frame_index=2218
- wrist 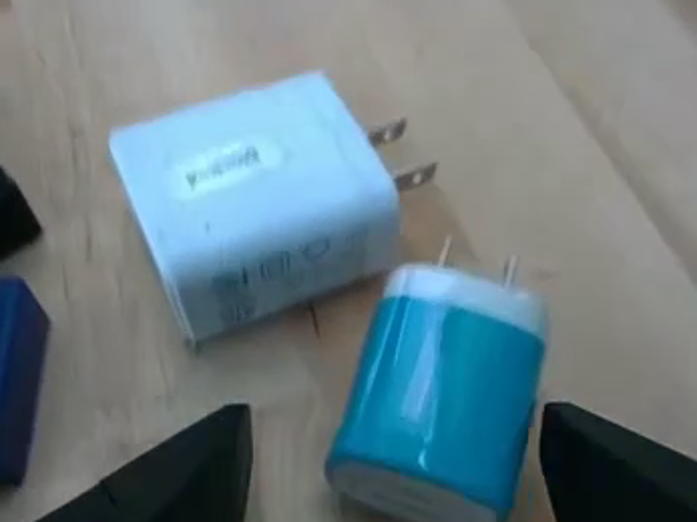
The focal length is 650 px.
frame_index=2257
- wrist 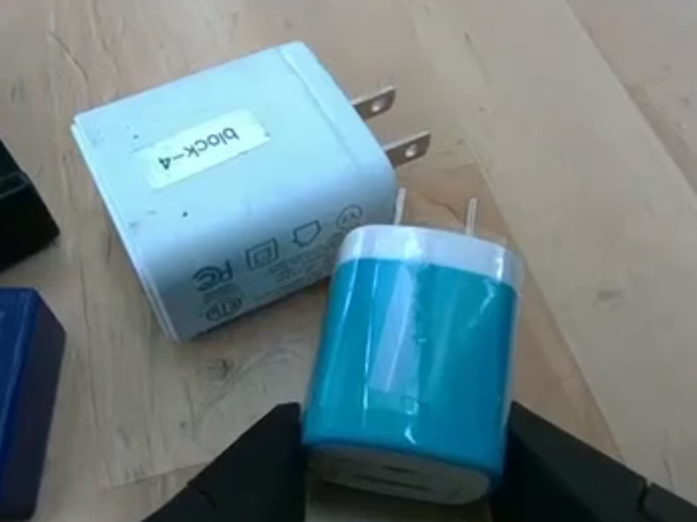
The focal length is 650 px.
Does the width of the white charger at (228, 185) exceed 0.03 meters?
Yes
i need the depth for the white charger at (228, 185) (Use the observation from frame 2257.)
From where the picture was taken, the white charger at (228, 185) is about 0.097 meters away.
